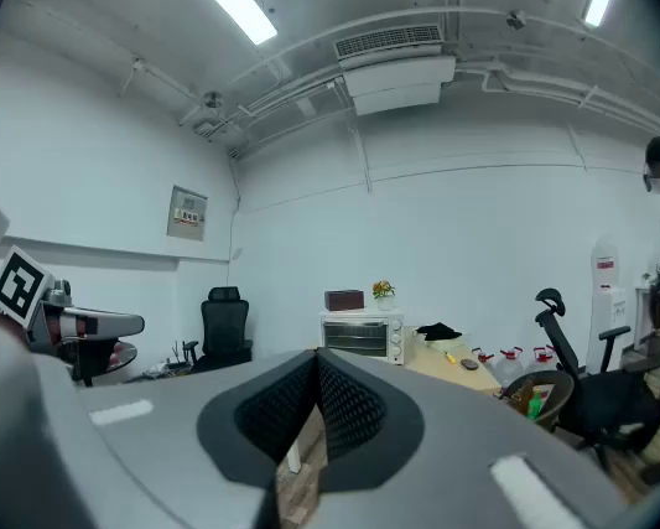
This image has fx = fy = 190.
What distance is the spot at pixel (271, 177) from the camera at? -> ~223.7 cm
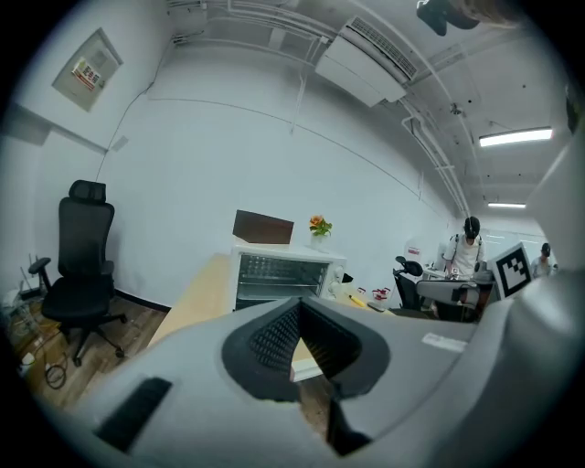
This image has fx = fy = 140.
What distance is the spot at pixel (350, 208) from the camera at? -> ~152.4 cm
